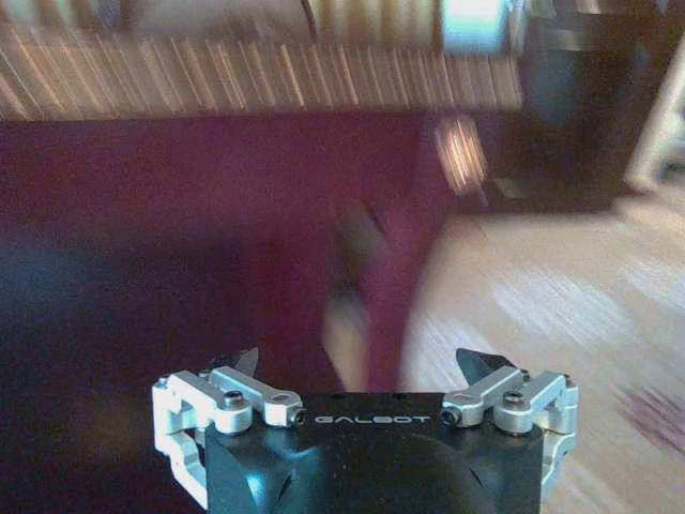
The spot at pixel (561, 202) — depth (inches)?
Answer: Approx. 78in
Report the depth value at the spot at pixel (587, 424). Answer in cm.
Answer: Approx. 98cm
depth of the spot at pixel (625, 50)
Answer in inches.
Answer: Approx. 64in
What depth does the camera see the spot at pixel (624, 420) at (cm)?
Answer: Approx. 100cm
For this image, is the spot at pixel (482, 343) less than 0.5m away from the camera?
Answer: No
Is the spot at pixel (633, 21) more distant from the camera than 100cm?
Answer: Yes
